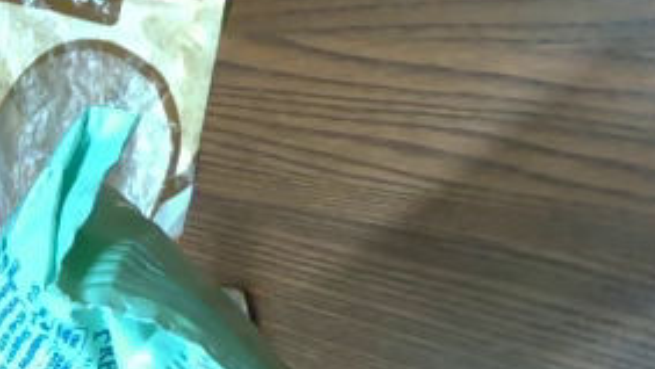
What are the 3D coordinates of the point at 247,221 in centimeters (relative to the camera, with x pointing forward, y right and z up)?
(33.8, -3.7, -1.7)

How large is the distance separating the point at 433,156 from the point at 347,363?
0.319 feet

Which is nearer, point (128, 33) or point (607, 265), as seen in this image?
point (607, 265)

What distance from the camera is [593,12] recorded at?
0.26 metres

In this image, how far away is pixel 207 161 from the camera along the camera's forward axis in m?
0.34

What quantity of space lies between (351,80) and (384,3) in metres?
0.03

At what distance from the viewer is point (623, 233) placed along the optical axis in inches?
10.27

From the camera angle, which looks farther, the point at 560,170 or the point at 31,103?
the point at 31,103

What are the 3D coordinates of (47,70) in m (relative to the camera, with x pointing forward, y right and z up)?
(0.338, -0.128, 0.052)

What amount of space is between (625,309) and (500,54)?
0.10 metres

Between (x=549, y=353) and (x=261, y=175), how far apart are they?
138 mm

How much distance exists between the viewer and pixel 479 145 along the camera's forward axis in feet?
0.92

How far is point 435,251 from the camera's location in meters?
0.29

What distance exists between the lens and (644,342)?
0.860ft

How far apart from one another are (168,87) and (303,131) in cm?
6.7

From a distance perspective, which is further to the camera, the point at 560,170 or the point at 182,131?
the point at 182,131

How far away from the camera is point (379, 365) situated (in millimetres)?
314

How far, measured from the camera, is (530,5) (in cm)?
26.6

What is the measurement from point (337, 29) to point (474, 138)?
0.07 meters

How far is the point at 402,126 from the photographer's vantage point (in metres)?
0.29

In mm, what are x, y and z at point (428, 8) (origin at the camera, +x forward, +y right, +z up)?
(284, 37, 65)
